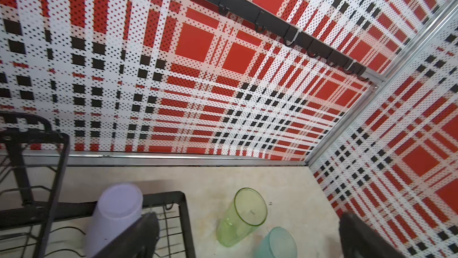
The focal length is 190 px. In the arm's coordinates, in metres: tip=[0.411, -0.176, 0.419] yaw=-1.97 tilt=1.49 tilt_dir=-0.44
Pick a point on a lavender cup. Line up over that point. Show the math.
Lavender cup: pixel (117, 211)
Where the gripper would land: below the image
Offset right in the image ≈ -0.102 m
Offset up in the image ≈ 0.120 m
Image right, in the arm's axes = (cos(yaw), sin(yaw)) = (cos(-1.97), sin(-1.97)) = (-0.389, -0.921)
Image up, in the arm's axes = (-sin(yaw), cos(yaw)) = (0.921, -0.389)
Move = offset right × image right + offset up × image up = -0.102 × (-0.389, -0.921) + 0.120 × (0.921, -0.389) = (0.150, 0.047) m
New position = tip + move = (0.411, -0.176) + (0.150, 0.047) = (0.561, -0.129) m
Length of the move = √(0.150² + 0.047²) = 0.157 m
Lined up before the move (within 0.02 m)? 0.157 ≥ 0.02, so no
